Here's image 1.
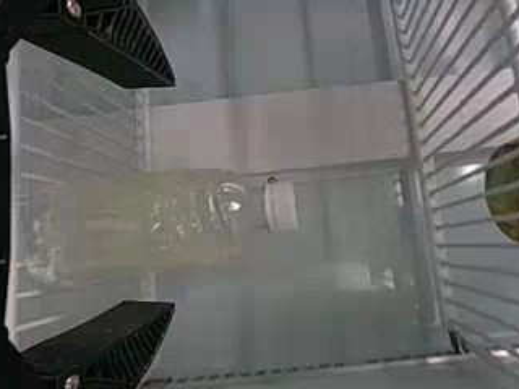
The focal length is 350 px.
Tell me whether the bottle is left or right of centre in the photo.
left
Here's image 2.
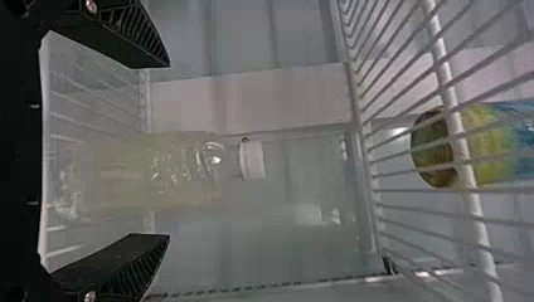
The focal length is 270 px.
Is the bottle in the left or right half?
left
